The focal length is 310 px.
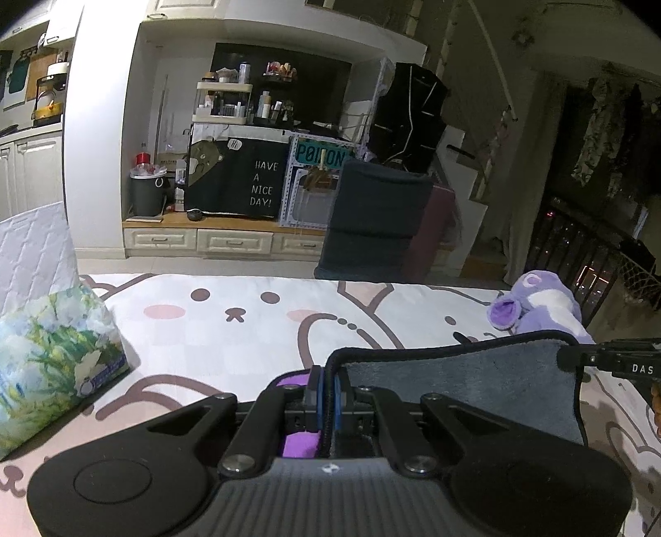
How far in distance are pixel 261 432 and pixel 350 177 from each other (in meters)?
1.014

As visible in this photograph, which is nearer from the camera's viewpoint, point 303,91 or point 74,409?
point 74,409

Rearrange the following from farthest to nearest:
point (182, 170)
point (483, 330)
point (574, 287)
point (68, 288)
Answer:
point (574, 287)
point (182, 170)
point (483, 330)
point (68, 288)

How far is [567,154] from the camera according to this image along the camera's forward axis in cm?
196.9

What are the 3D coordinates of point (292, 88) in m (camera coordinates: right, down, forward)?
(-0.229, -1.328, 1.580)

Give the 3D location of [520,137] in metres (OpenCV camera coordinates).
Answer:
(1.841, -1.582, 2.232)

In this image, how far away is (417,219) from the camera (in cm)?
115.5

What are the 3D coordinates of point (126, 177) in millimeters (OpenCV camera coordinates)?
(-1247, -767, 1488)

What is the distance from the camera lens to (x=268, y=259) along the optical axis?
2010 mm

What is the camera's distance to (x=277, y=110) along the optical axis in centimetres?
155.5

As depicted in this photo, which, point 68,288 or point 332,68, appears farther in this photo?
point 332,68

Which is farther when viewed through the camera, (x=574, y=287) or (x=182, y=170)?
(x=574, y=287)

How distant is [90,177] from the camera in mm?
1323

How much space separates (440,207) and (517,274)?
1.392 metres

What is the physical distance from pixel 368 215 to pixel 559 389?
0.952 metres

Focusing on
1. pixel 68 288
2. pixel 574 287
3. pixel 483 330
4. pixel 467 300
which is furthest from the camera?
pixel 574 287

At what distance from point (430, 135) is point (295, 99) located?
3.075 feet

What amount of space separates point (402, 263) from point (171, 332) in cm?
109.3

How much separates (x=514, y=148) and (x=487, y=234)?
0.951 metres

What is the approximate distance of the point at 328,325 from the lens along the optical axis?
368 millimetres

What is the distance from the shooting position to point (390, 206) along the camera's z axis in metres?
1.088

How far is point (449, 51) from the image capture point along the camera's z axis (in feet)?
4.582

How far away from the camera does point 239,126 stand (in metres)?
1.548
